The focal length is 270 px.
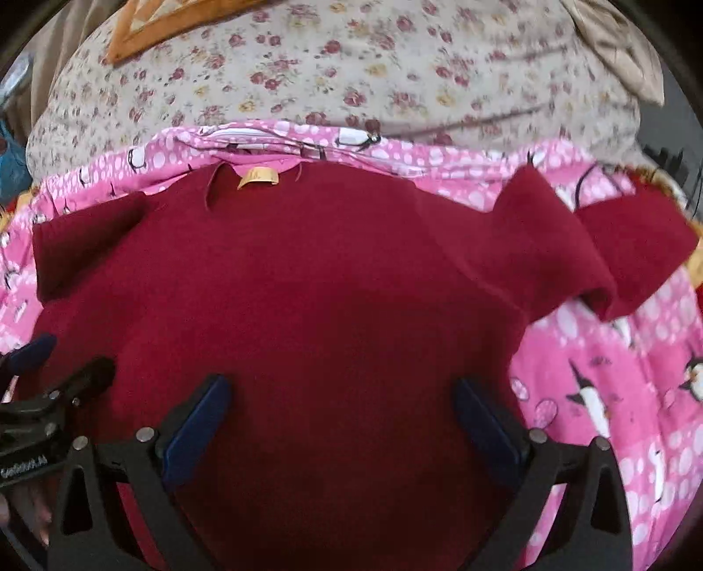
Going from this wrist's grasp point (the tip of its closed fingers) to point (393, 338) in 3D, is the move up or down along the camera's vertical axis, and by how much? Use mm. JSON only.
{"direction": "up", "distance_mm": 19}

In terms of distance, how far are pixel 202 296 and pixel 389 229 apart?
0.128 meters

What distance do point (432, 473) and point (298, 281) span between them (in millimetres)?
116

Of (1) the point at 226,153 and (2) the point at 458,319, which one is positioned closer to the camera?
(2) the point at 458,319

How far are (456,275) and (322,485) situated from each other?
0.125m

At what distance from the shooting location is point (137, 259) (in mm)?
172

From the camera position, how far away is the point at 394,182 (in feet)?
0.756

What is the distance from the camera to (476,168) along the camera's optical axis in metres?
0.262

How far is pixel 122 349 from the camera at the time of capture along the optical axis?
0.117m

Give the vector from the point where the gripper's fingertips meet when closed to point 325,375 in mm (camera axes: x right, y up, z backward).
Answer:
(-7, 5, 18)

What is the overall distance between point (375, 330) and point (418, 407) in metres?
0.040

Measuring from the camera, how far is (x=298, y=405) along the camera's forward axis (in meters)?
0.104

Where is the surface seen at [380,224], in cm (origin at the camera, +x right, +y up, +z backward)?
(2.9, 5.3, -18.4)

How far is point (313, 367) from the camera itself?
0.113 m

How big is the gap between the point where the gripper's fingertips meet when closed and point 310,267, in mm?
63

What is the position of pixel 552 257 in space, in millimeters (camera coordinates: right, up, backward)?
(112, 22, -108)

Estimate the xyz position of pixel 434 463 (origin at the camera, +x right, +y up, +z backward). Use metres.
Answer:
(0.036, -0.063, -0.085)

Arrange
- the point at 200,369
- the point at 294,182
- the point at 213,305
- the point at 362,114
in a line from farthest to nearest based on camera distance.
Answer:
the point at 362,114 > the point at 294,182 > the point at 213,305 > the point at 200,369

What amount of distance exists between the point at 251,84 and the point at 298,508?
43.5cm

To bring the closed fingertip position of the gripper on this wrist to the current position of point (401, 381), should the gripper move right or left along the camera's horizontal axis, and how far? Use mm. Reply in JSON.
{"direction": "right", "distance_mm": 25}

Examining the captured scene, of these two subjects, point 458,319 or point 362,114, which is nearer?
point 458,319

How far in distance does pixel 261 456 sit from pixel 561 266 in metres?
0.166

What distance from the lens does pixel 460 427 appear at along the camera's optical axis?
0.303 feet

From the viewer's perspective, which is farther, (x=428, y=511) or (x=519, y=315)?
(x=519, y=315)

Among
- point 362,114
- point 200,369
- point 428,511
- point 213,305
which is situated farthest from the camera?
point 362,114

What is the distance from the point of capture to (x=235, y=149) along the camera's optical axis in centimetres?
27.3

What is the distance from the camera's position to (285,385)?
0.356 feet
